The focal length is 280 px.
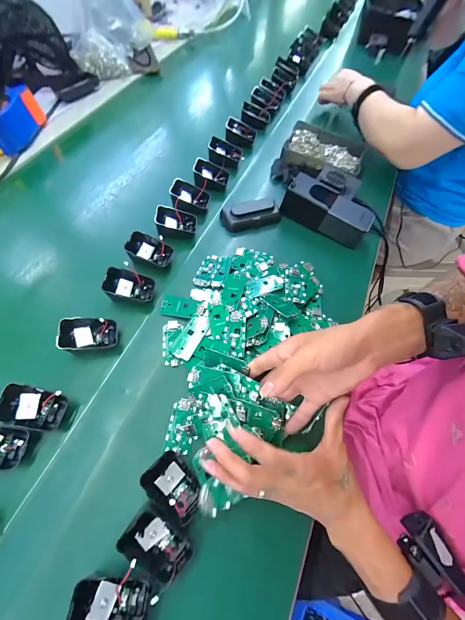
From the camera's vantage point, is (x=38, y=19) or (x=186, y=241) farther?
(x=38, y=19)

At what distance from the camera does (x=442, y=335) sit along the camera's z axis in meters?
0.26

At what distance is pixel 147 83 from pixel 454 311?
93.6 centimetres

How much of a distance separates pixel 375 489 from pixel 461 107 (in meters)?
0.63

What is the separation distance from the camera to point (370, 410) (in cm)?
41.8

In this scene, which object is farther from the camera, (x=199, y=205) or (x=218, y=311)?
(x=199, y=205)

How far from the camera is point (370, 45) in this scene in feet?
3.04

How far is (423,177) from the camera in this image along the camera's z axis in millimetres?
593

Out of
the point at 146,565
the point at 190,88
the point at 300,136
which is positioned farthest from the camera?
the point at 190,88

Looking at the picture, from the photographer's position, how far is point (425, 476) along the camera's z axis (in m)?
0.30

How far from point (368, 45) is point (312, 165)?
0.75m

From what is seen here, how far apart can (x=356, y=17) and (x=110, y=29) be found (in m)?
0.82

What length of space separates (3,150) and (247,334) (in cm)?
61.2

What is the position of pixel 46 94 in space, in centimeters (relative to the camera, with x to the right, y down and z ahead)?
(-43.7, -50.4, 65.5)

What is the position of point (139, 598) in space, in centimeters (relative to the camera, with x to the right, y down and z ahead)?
(-8.9, 27.7, 26.4)

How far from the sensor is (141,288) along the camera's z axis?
0.42m

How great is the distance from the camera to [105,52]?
689mm

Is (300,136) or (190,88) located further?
(190,88)

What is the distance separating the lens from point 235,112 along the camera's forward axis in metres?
1.29

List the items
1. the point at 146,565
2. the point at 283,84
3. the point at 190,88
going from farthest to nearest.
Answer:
the point at 190,88 > the point at 283,84 > the point at 146,565

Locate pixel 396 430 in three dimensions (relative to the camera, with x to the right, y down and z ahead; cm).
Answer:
(21.8, 16.1, 36.5)

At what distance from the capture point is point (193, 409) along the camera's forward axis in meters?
0.35

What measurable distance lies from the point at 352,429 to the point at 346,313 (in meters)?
0.27
